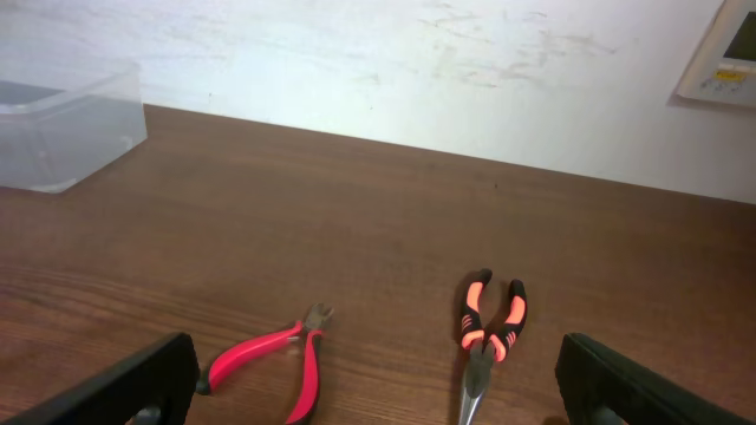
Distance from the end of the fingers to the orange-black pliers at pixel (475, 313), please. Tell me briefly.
approx 9.5 inches
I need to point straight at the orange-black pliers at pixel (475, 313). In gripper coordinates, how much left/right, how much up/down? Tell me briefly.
You'd move 3.2 inches to the right and 5.4 inches down.
